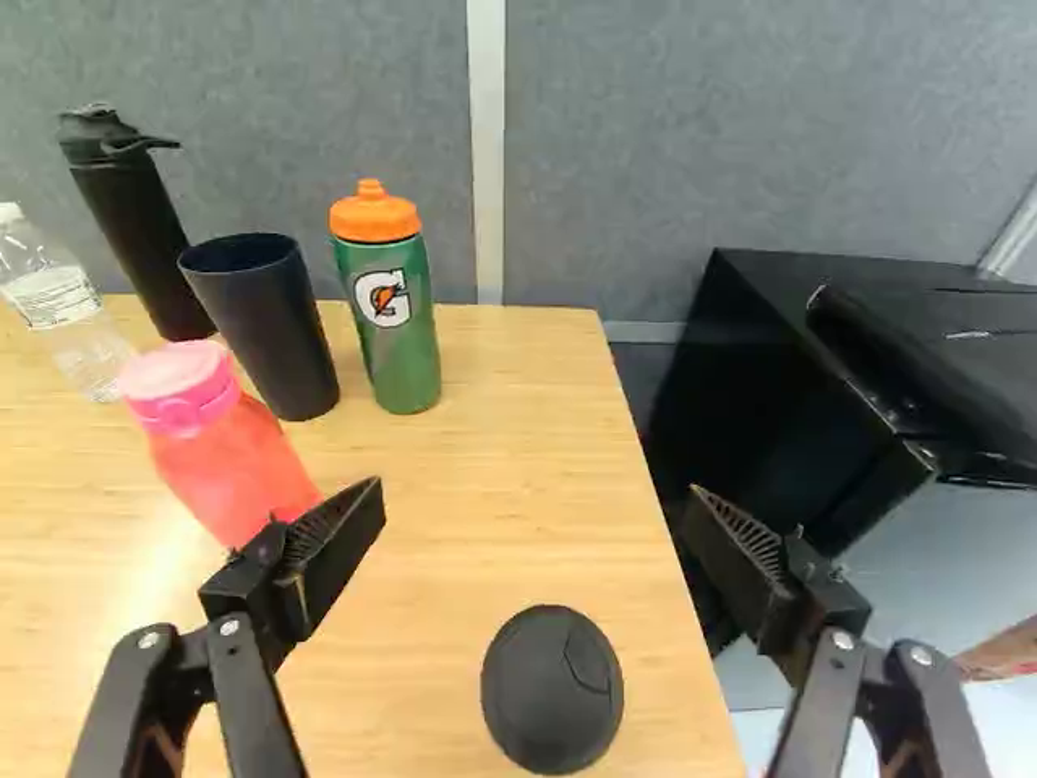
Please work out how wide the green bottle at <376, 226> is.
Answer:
Best guess: 7.2 cm.
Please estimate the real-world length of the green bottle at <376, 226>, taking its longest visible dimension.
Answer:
I'd guess 22.7 cm.
